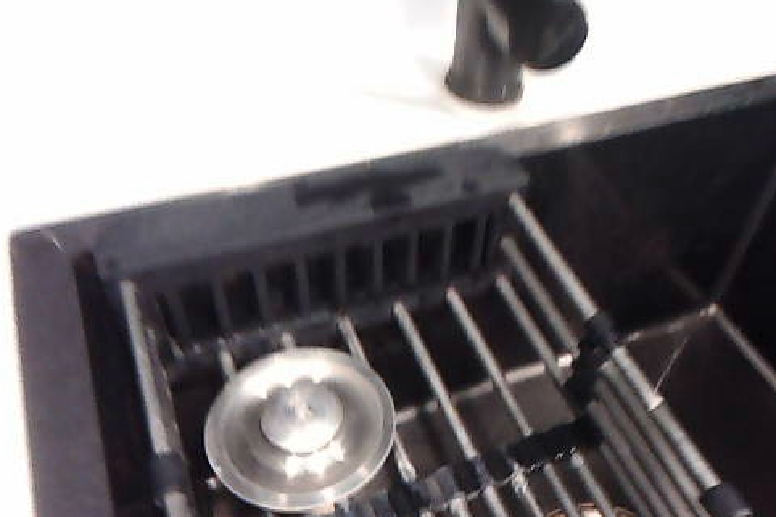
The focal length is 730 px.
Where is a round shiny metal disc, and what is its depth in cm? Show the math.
Pixel: (298, 430)
Edge pixels: (205, 430), (393, 430)
Apparent size = 393 − 205 = 188 px
Physical size ≈ 8.5 cm
Distance from the camera = focal length × physical size ÷ apparent size = 730 × 8.5 ÷ 188 = 33.0 cm
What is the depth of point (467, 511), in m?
0.336
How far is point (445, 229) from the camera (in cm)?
38.4
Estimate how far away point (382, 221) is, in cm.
36.0
